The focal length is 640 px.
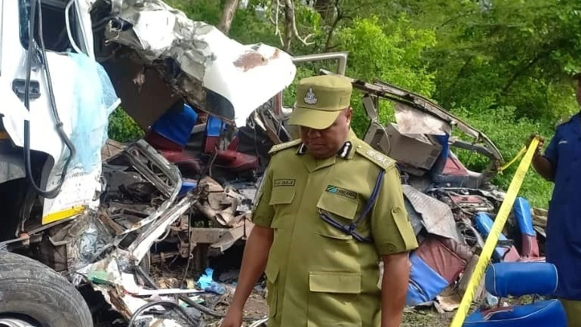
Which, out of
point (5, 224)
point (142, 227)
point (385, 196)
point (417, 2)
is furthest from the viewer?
point (417, 2)

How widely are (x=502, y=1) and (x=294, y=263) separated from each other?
1198 centimetres

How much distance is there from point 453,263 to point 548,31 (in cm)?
903

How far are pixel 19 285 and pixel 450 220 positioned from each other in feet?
12.9

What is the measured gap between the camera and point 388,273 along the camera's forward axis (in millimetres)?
2298

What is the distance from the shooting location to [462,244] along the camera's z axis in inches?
229

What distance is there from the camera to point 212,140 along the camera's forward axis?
6312mm

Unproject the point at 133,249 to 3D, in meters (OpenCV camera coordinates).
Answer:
(-1.14, 0.62, 4.63)

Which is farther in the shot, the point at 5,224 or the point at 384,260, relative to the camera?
the point at 5,224

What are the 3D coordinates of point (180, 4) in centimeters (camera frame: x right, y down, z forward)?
(-220, -317, 1276)

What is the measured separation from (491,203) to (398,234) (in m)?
5.02

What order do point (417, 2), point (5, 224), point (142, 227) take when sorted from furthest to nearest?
point (417, 2)
point (142, 227)
point (5, 224)

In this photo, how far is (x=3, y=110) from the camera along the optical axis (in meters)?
2.99

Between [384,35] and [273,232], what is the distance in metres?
7.85

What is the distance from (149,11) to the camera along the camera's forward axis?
179 inches

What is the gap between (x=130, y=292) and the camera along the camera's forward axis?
4.37m

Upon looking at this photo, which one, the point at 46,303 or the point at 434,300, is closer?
the point at 46,303

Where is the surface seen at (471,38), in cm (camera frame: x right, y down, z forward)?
(384, -264, 1345)

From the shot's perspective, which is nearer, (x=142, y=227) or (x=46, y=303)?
(x=46, y=303)

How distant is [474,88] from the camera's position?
44.4 feet

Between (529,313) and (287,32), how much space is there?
884cm

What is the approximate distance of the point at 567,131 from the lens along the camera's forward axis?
4.17m

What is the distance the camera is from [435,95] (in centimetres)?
1380
